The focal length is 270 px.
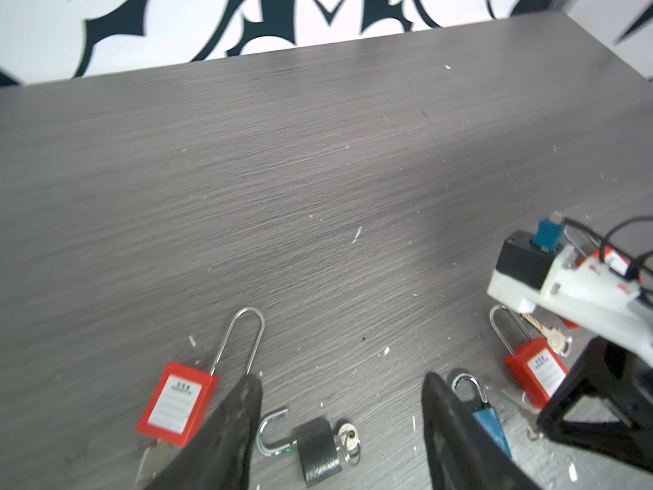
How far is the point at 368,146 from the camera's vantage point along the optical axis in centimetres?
36.9

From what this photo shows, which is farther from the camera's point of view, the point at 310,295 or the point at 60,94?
the point at 60,94

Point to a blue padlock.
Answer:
(487,423)

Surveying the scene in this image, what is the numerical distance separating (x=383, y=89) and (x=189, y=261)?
14.31 inches

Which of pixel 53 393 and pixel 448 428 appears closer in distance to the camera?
pixel 448 428

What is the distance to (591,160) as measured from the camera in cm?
39.0

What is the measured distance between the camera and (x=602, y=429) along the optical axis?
18.5 cm

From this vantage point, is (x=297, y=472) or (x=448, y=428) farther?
(x=297, y=472)

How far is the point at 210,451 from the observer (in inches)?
2.57

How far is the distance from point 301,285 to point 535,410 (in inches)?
9.53

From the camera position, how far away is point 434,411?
8.3 cm

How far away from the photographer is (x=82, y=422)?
227mm

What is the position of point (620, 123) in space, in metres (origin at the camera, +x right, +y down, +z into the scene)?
(0.500, -0.193, 0.433)

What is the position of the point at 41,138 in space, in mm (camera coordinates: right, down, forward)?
(-340, -120, 338)

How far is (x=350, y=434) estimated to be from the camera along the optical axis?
0.232 meters

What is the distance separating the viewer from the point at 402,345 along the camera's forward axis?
0.866 feet

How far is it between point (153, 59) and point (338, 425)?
20.19 inches

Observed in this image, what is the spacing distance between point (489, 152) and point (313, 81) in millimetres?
283

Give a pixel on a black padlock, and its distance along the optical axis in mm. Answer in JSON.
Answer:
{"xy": [318, 450], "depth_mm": 218}

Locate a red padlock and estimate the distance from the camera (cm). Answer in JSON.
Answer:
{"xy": [177, 403], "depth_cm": 21.8}
